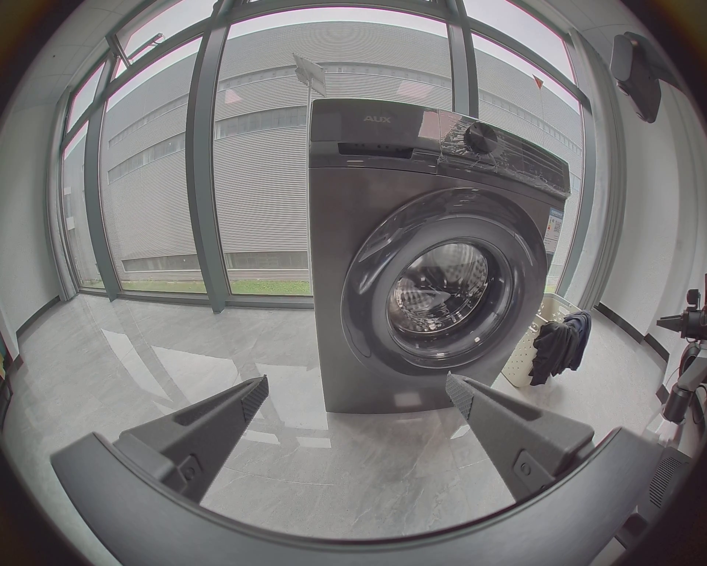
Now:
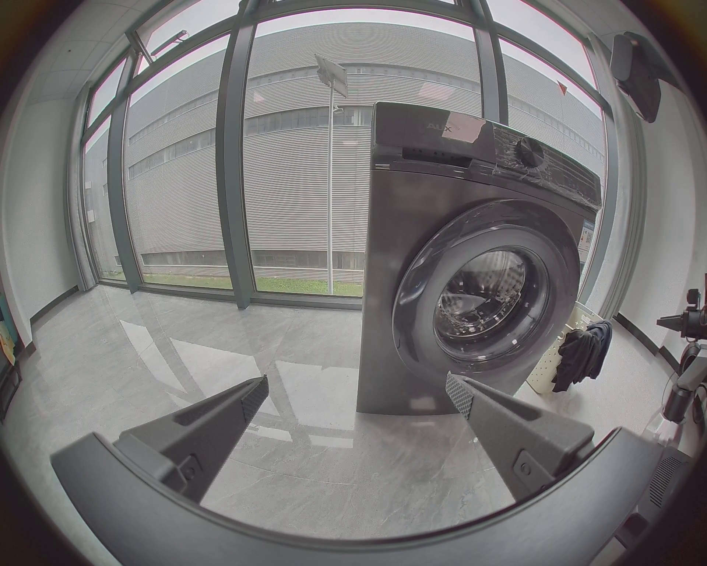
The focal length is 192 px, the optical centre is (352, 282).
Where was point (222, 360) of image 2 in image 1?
[197, 364]
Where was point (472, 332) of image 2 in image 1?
[433, 328]
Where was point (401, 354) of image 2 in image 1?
[357, 352]
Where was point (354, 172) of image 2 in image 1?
hidden
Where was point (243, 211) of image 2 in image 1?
[214, 214]
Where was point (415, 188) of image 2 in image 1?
[355, 182]
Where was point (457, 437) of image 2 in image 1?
[430, 434]
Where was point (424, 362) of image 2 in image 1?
[382, 359]
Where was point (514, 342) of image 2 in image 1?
[476, 339]
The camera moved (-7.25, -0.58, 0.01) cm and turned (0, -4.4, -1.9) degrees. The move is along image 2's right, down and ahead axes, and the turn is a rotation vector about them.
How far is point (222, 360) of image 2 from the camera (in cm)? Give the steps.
Same point in image 1: (197, 364)
Lens distortion: too large to triangulate
Estimated depth ≈ 75.6 cm
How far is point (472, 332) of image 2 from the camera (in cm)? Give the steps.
Same point in image 1: (433, 328)
Lens distortion: too large to triangulate
Estimated depth ≈ 48.0 cm
